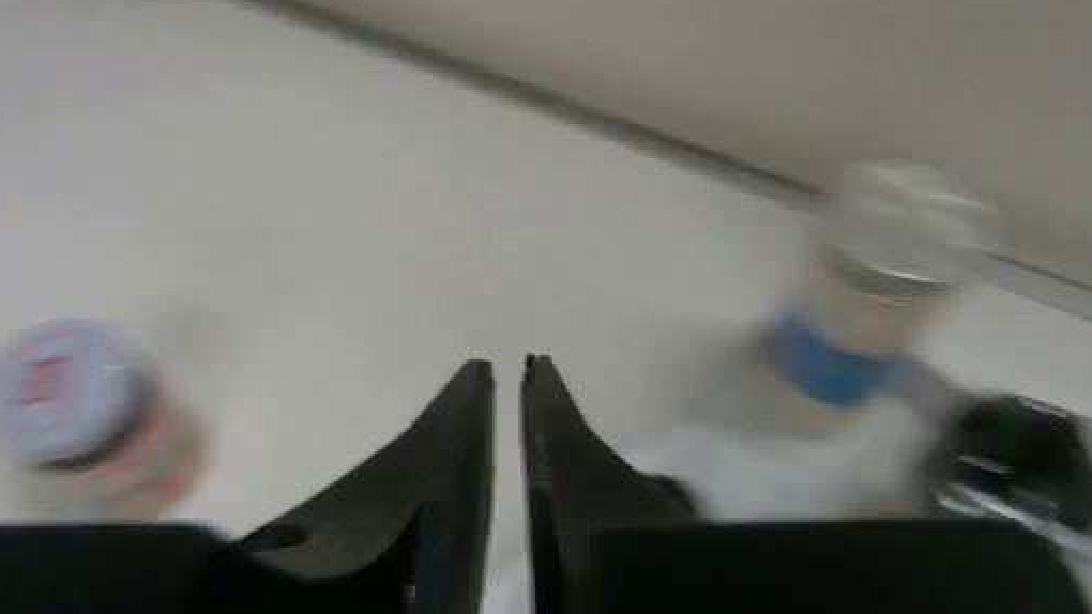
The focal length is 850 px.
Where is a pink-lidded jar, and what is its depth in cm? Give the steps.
Position in the image: (80, 409)
Endpoints: (41, 474), (151, 363)
Size in pixels = √((151 − 41)² + (474 − 363)²) = 156 px
True size ≈ 6.3 cm
Distance from the camera = focal length × true size ÷ size in pixels = 850 × 6.3 ÷ 156 = 34.3 cm
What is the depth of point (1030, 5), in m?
0.36
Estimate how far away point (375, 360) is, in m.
0.45
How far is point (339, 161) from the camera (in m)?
0.52
